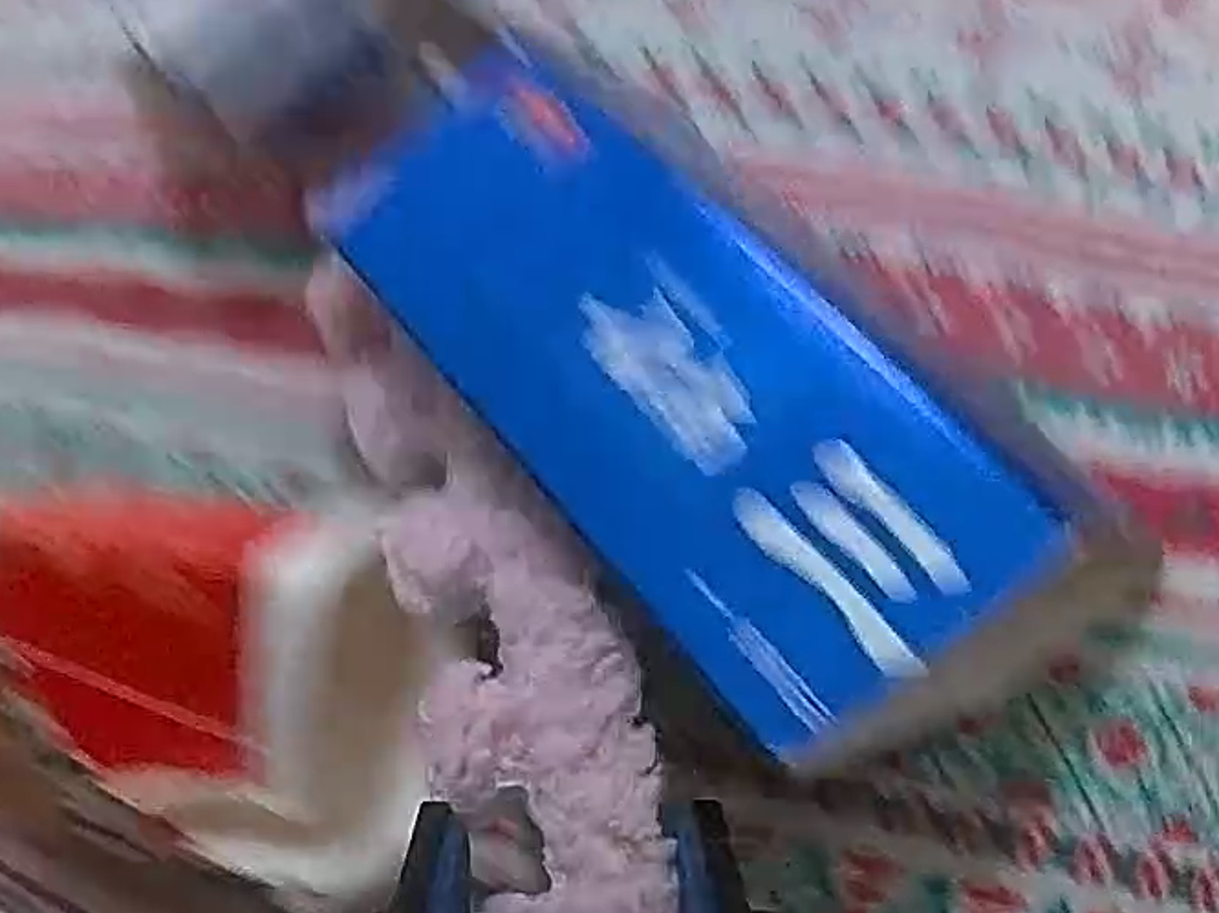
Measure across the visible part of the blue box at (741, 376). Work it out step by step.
Real size ~ 4.3 cm
Edges: (568, 525), (838, 295)
Size in the image = sqrt((838 - 568)**2 + (525 - 295)**2) = 355 px
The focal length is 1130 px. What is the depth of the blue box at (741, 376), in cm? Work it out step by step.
Depth = focal length * real size / size in the image = 1130 * 4.3 / 355 = 13.7 cm
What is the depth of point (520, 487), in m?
0.146
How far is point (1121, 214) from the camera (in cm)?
17.8
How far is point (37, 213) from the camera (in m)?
0.244
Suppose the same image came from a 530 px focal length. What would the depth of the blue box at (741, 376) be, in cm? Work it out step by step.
Depth = focal length * real size / size in the image = 530 * 4.3 / 355 = 6.4 cm
